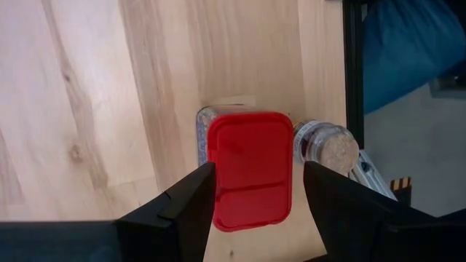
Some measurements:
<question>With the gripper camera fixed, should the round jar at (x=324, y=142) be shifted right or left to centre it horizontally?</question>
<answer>Left.</answer>
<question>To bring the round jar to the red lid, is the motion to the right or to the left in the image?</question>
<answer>Left.</answer>
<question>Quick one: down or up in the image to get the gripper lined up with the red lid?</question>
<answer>Up.</answer>
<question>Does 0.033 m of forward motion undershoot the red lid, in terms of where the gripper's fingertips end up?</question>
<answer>No.</answer>
